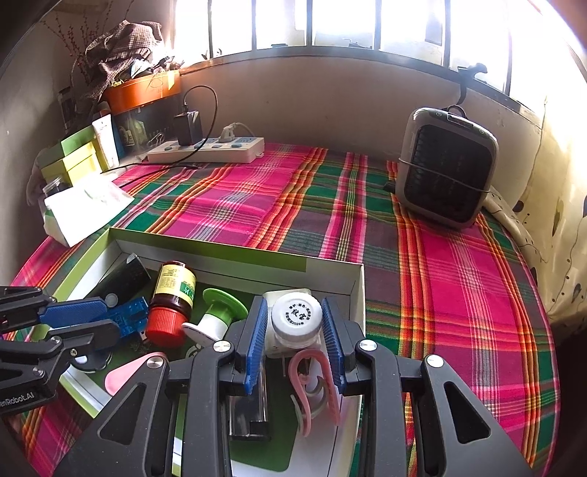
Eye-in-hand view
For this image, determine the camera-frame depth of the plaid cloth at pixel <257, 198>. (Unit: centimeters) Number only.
26.9
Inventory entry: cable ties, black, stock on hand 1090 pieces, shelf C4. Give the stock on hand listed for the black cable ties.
1090 pieces
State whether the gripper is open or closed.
The gripper is open.
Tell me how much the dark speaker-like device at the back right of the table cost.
I can't tell its price from the photo.
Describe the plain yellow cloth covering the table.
The cloth is multicoloured plaid, not plain yellow.
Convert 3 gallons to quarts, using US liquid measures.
3 US gallons is 12 quarts.
